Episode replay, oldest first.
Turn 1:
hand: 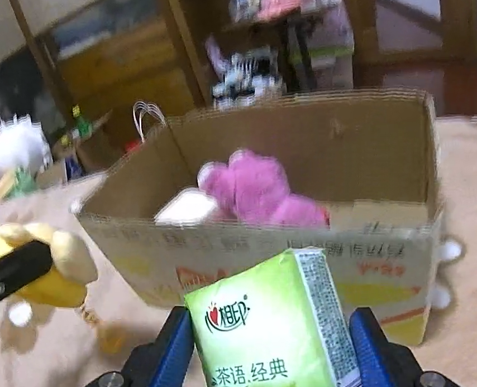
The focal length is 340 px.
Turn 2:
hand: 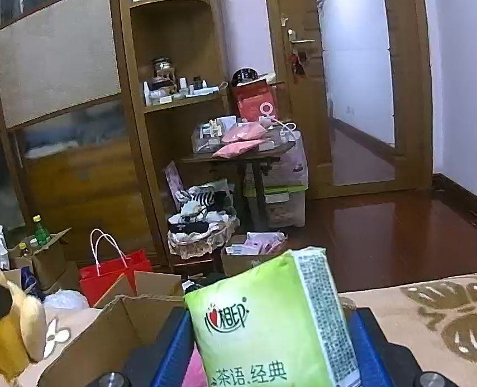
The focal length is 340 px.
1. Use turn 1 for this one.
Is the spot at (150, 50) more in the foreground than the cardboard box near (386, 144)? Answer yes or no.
no
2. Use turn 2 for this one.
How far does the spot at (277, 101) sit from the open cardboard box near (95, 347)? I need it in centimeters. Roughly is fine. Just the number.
172
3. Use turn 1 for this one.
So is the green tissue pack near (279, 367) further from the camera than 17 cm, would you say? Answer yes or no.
no
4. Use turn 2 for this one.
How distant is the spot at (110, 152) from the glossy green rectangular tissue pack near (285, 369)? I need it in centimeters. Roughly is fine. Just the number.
149
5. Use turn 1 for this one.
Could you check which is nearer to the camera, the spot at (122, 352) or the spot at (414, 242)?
spot at (414, 242)
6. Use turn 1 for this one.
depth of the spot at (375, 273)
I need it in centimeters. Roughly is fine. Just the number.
15
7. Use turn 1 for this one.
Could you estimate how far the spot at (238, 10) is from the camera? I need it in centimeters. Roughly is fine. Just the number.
122
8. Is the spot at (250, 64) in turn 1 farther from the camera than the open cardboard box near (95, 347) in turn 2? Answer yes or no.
yes
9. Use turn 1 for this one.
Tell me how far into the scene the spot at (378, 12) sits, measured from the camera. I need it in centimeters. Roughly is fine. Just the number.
176
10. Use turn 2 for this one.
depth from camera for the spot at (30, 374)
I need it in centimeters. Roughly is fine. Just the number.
37
